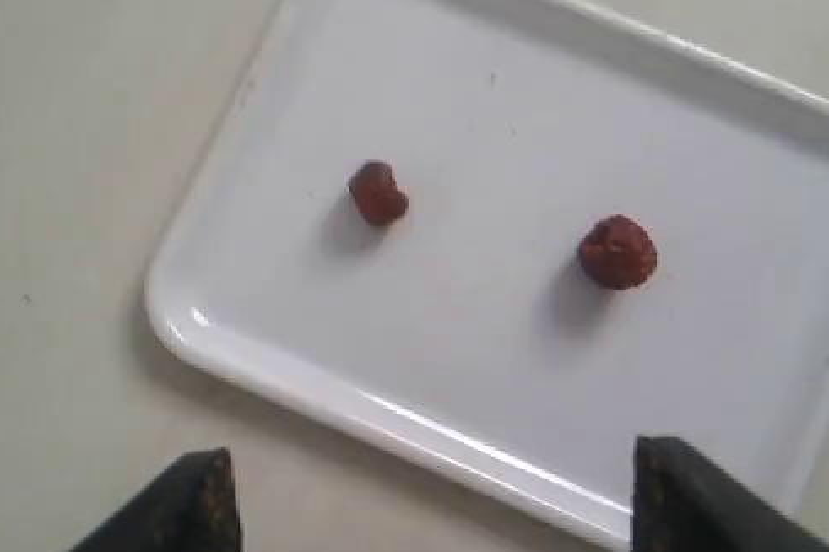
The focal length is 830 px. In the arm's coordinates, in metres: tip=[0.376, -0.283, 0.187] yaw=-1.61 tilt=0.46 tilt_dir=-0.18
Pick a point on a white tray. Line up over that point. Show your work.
White tray: at (530, 113)
Where the gripper would land: (388, 415)
Offset right in the picture ≈ 0.056 m
Offset up in the picture ≈ 0.119 m
Picture right, in the arm's axes = (cos(yaw), sin(yaw)) = (cos(-1.61), sin(-1.61)) = (-0.039, -0.999)
Picture up, in the arm's axes = (-sin(yaw), cos(yaw)) = (0.999, -0.039)
Move = offset right × picture right + offset up × picture up = 0.056 × (-0.039, -0.999) + 0.119 × (0.999, -0.039) = (0.117, -0.061) m
Target = tip + move = (0.376, -0.283) + (0.117, -0.061) = (0.493, -0.344) m
Length of the move = √(0.117² + (-0.061)²) = 0.132 m
Already lined up (within 0.02 m)? 0.132 ≥ 0.02, so no
